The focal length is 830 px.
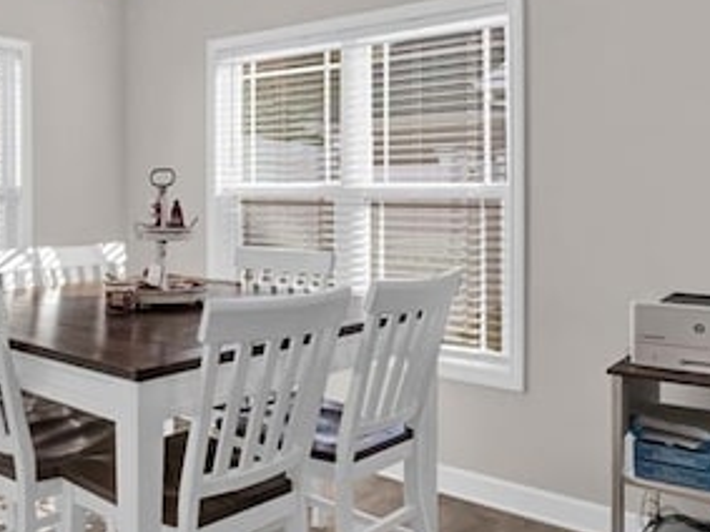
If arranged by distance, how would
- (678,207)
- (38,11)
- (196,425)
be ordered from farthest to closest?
(38,11), (678,207), (196,425)

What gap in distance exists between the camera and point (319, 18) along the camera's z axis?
159 inches

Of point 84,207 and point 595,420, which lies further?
point 84,207

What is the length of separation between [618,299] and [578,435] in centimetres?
55

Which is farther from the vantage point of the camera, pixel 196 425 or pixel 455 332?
pixel 455 332

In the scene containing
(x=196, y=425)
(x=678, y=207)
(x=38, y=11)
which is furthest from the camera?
(x=38, y=11)

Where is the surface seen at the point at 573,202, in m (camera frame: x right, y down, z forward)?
(0.82, -0.26, 3.48)

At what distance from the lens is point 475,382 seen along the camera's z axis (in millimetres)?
3752

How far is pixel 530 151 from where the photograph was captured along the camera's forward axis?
3554 millimetres

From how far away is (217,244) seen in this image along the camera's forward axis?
14.8ft

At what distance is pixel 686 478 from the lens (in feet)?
9.20

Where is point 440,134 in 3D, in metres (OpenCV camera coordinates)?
(0.36, -0.59, 3.83)

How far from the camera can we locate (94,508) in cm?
202

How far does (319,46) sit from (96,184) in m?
1.57

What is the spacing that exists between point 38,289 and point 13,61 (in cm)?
168

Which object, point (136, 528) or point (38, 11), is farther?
point (38, 11)

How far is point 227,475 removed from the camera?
1.98 metres

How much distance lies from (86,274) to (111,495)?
205cm

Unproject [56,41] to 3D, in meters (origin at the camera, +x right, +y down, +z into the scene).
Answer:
(-1.66, -1.25, 4.38)

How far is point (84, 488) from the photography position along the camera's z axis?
2061 mm

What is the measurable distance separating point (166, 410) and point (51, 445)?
579 millimetres

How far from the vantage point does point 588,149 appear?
343 centimetres

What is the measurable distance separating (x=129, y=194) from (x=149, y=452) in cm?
320
